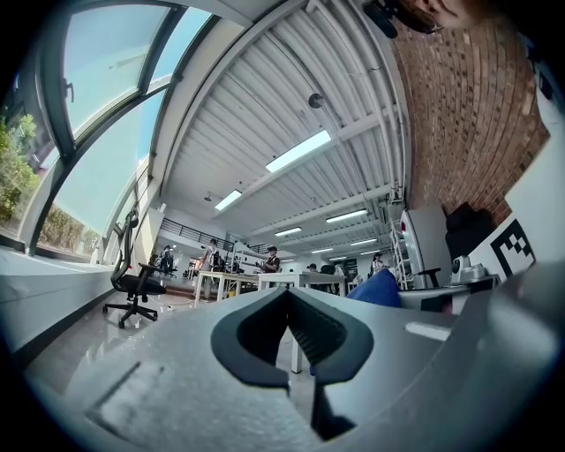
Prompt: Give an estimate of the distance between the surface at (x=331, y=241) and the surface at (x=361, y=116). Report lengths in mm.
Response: The surface at (x=331, y=241) and the surface at (x=361, y=116) sit about 4232 millimetres from each other.

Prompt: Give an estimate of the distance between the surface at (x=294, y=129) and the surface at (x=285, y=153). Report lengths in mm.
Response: The surface at (x=294, y=129) and the surface at (x=285, y=153) sit about 438 millimetres from each other.

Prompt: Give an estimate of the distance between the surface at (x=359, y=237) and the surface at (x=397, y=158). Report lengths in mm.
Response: The surface at (x=359, y=237) and the surface at (x=397, y=158) sit about 3430 millimetres from each other.

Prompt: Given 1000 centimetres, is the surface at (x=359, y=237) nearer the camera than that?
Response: Yes.

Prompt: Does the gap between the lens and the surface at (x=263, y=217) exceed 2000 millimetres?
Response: Yes.

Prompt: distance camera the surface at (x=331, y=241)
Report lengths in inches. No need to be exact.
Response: In this image, the depth of the surface at (x=331, y=241) is roughly 198 inches.

